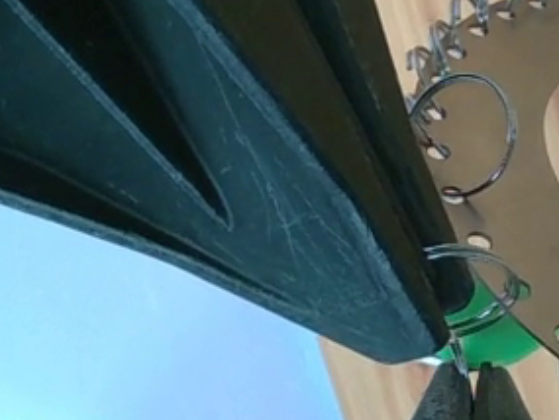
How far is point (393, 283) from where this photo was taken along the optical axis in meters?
0.119

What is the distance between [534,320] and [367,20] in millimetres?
53

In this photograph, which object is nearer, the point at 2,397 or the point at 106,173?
the point at 106,173

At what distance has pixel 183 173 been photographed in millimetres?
125

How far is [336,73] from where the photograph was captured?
0.125m

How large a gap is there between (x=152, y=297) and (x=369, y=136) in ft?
1.822

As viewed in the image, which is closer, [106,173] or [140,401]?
[106,173]

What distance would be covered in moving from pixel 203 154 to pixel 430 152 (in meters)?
0.047

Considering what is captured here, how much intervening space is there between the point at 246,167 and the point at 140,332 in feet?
1.818

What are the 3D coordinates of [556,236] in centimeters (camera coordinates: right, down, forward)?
(4.7, 0.4, 14.0)

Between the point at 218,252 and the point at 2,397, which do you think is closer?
the point at 218,252

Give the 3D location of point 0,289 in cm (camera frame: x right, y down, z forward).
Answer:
(-18.1, 5.5, 62.7)

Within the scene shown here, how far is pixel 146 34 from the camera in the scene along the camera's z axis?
120 mm

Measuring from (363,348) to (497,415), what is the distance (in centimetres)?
2.4

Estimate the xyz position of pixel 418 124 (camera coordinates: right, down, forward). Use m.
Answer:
(0.026, -0.016, 0.158)

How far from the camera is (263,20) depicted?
109 mm

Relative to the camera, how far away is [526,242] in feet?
0.455

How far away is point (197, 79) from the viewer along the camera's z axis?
12.0 centimetres

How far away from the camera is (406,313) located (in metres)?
0.120

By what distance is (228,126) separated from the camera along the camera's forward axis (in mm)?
121

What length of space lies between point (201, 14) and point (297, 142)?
2.0 centimetres
